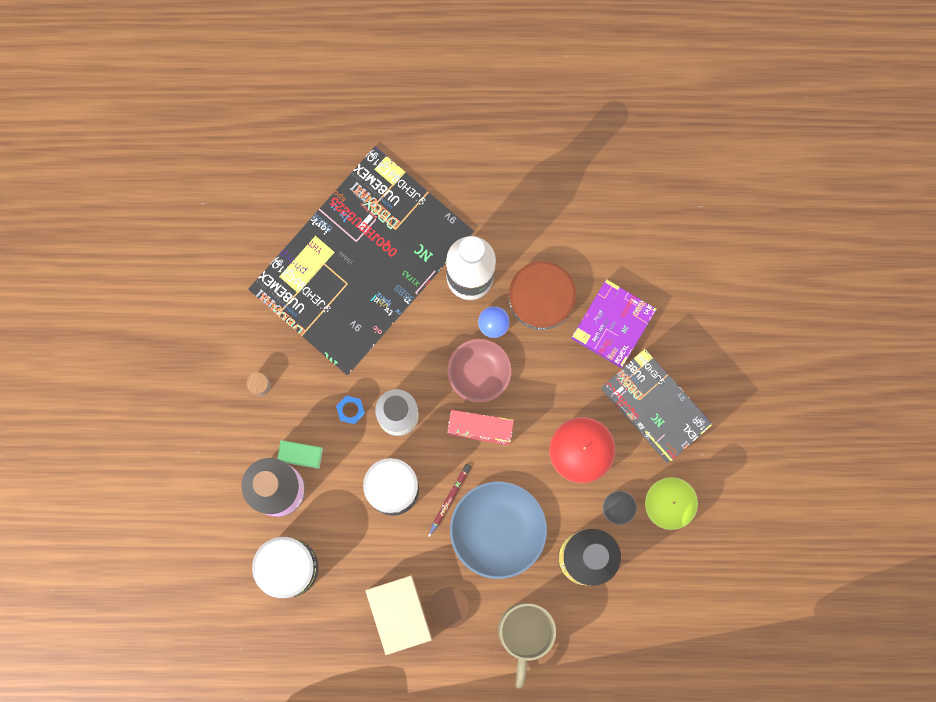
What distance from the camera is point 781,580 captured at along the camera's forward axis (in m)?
2.66

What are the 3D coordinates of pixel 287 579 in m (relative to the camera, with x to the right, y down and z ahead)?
(-0.218, 0.275, 2.549)

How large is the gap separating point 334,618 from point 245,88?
68.9cm

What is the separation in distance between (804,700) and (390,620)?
53.2 centimetres

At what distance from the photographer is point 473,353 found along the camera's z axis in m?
2.69

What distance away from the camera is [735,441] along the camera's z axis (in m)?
2.68

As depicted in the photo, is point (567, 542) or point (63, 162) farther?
point (63, 162)

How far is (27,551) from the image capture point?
265.9 cm

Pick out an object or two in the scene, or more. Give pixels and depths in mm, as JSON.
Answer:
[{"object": "bowl", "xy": [498, 530], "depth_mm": 2663}, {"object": "box", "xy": [480, 427], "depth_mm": 2604}]

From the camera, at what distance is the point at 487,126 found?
2.72m

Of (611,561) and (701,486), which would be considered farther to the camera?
(701,486)

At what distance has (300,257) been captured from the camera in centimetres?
269.2

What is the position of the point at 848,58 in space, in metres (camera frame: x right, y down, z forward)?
(0.492, -0.379, 2.735)

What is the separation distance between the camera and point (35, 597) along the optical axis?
265.4 centimetres

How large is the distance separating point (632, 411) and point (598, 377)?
9.6cm

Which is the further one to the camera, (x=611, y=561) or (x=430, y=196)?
(x=430, y=196)

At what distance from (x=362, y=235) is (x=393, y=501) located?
1.192 ft

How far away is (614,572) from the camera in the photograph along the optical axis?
2.51 m
